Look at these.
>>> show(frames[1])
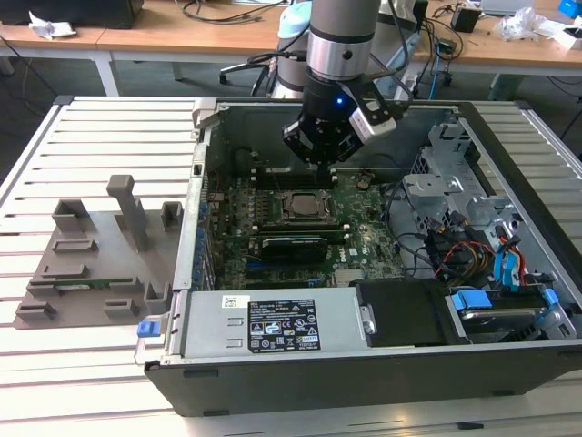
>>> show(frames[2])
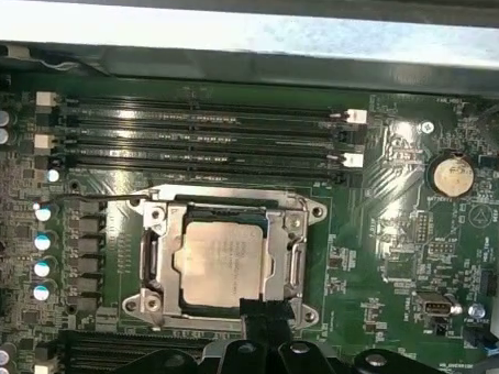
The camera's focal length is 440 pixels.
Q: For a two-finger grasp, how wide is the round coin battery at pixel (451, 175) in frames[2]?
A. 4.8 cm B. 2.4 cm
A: B
